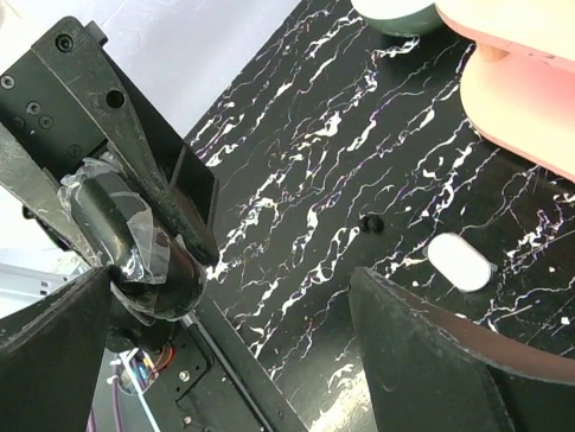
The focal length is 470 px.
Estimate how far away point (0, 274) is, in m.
0.487
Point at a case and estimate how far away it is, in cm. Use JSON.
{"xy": [459, 262], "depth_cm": 46.6}
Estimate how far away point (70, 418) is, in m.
0.108
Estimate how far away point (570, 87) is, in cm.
46.2
